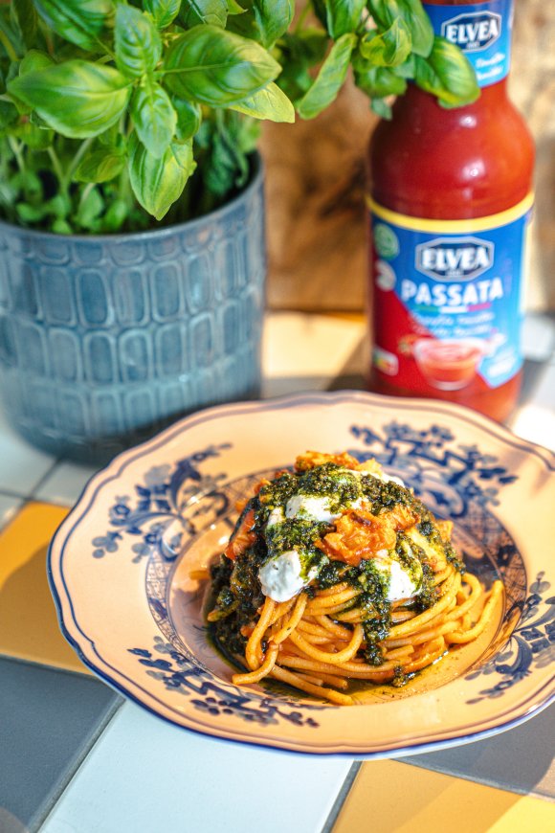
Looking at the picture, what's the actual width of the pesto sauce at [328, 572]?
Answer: approximately 4.2 in
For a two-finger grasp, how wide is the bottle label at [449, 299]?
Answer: approximately 3.2 in
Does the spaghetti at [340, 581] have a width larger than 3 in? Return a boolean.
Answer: true
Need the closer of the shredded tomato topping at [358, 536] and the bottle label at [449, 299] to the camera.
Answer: the shredded tomato topping
